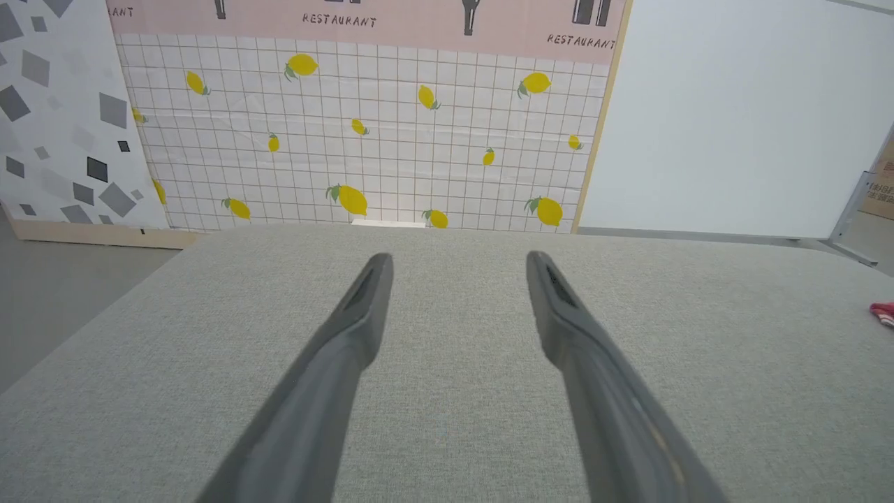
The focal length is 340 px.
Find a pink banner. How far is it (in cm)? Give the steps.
Pixel: (563, 30)
Edges: (116, 32), (617, 32)
Size in pixels = 617 − 116 = 501 px
Actual size ≈ 123.0 cm
Distance from the camera = focal length × actual size / size in pixels = 340 × 123.0 / 501 = 83.5 cm
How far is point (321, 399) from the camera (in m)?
0.064
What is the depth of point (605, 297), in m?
0.360
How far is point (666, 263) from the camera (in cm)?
44.8
